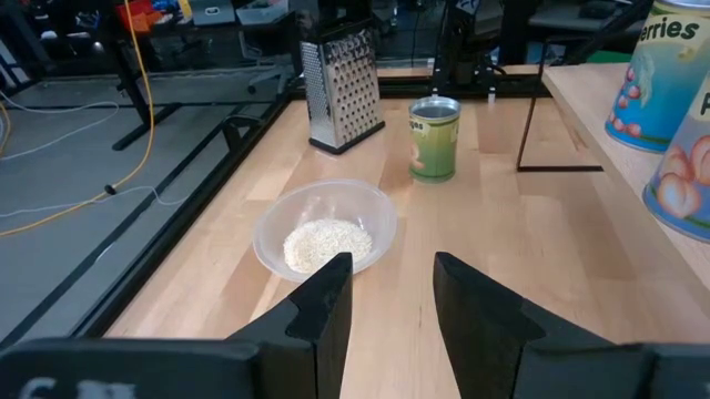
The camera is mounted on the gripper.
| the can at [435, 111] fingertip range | 0.41 metres. |
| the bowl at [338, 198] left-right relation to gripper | Left. |
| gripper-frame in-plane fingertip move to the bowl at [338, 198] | 0.04 metres left, then 0.09 metres down. |
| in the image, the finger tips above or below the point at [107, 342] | Above. |
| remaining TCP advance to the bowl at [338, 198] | 0.33 metres. |
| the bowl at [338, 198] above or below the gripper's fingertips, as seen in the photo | Above. |
